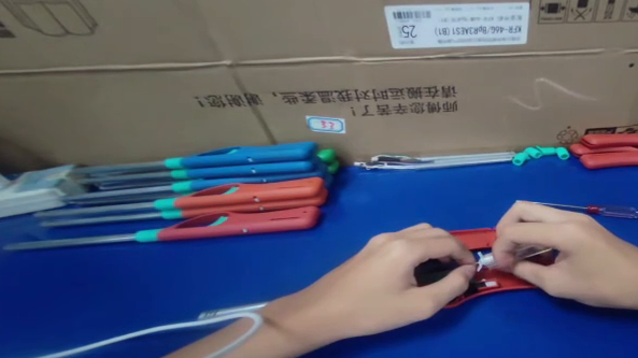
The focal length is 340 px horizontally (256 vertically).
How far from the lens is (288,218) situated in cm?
37.8

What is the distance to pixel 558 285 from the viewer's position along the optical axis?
6.94 inches

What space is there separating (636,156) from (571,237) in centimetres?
30.4

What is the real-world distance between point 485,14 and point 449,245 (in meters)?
0.308

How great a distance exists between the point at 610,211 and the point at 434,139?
25.5cm

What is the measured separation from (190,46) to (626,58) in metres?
0.459

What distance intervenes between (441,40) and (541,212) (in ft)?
0.889

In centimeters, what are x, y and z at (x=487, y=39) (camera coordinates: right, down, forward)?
(16.6, -19.6, 34.1)

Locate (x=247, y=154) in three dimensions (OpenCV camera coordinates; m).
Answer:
(-0.066, -0.032, 0.438)

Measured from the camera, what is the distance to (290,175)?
0.436 m

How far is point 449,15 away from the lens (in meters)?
0.337

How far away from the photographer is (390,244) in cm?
22.1

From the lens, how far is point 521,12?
1.033 ft

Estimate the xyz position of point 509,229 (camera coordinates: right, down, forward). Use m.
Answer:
(0.113, 0.042, 0.195)

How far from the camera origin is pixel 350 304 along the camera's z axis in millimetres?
208

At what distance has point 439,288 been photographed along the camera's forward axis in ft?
0.685

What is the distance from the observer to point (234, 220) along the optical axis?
1.333ft
